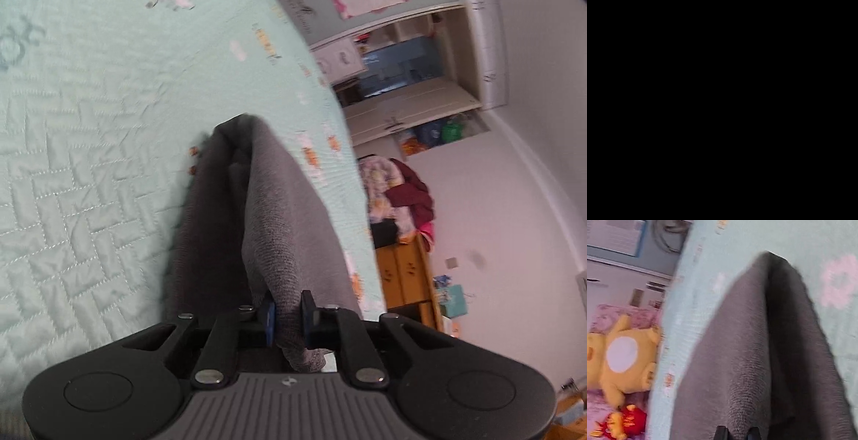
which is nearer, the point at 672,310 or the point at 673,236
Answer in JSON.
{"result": "point at 672,310"}

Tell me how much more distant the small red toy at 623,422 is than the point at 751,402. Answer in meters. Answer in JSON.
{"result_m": 1.23}

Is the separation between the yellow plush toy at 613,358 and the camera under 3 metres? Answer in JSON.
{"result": true}

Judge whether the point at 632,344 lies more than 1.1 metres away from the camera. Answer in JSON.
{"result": true}

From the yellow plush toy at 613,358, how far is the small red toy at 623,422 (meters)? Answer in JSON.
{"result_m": 0.37}

